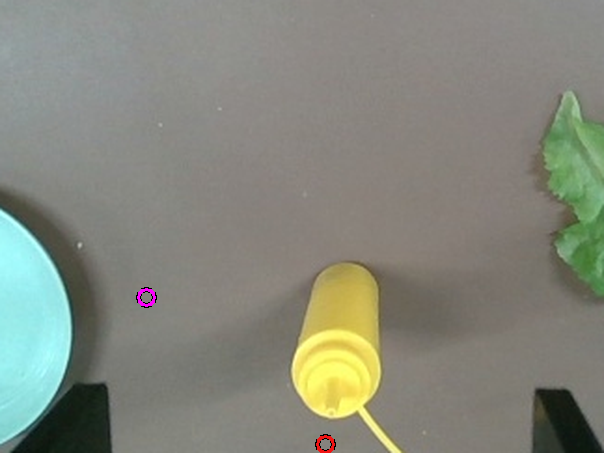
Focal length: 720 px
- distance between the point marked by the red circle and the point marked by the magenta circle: 17.2 centimetres
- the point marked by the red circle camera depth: 56.1 centimetres
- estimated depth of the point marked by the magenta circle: 54.5 centimetres
